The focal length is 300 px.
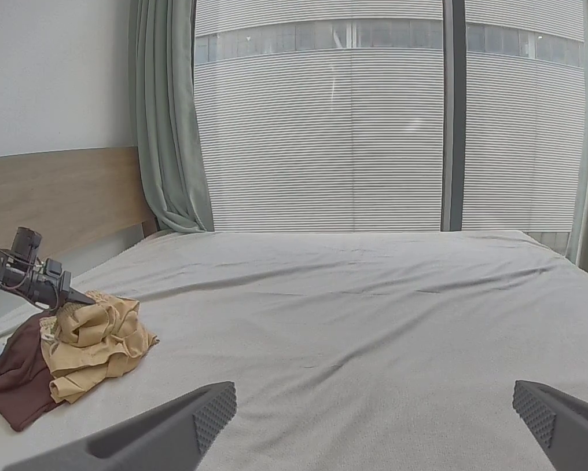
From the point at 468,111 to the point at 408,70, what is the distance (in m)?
0.379

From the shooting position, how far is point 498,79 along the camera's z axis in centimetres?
112.9

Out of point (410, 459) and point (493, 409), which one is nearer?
point (410, 459)

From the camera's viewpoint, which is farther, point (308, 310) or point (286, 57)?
point (286, 57)

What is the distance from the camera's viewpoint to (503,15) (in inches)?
40.89

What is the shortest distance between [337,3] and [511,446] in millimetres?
1846

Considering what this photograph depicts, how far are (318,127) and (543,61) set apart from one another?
1.248 meters

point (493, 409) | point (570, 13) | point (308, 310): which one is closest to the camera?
point (493, 409)

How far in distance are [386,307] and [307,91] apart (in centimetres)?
122.5

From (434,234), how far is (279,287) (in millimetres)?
814

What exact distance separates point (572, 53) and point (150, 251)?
2.327m

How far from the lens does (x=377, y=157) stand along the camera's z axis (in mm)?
1486

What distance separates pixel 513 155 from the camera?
3.920 feet

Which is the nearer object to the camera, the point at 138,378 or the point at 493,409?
the point at 493,409

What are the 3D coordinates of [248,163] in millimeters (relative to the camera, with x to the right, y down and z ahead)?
(-256, -389, 1655)

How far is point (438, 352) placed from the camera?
1.692 ft

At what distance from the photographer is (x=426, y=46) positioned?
1278 mm

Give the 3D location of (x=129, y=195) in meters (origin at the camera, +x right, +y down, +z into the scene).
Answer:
(-0.847, -0.197, 1.499)

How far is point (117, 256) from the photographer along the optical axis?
52.14 inches

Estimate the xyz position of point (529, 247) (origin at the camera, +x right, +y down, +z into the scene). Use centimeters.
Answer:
(97.1, 5.3, 99.4)

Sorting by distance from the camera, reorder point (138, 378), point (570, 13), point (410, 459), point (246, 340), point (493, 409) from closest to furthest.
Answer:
point (410, 459), point (493, 409), point (138, 378), point (246, 340), point (570, 13)

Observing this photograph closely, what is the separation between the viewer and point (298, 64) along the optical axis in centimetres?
146.7

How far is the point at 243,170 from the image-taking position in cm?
166.9
